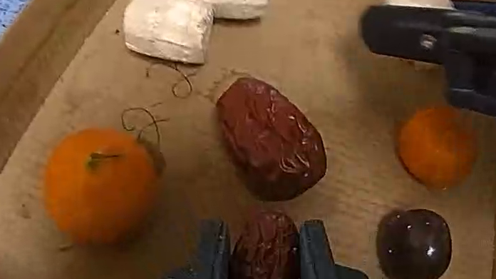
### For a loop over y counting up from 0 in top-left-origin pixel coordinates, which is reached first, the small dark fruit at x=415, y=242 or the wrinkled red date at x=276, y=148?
the wrinkled red date

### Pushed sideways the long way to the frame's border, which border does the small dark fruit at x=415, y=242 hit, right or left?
left

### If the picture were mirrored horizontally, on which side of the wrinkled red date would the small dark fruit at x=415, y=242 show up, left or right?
left

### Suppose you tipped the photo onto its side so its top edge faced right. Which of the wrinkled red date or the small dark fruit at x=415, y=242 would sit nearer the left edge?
the small dark fruit

